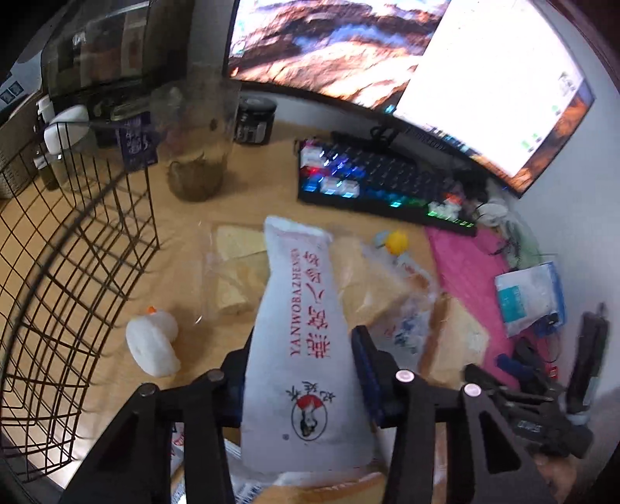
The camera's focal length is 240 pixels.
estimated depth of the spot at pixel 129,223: 20 centimeters.
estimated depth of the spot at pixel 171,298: 18 centimeters.
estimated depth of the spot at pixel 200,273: 20 centimeters.
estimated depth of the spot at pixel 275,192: 28 centimeters.
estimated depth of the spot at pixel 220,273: 21 centimeters.
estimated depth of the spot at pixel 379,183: 30 centimeters.
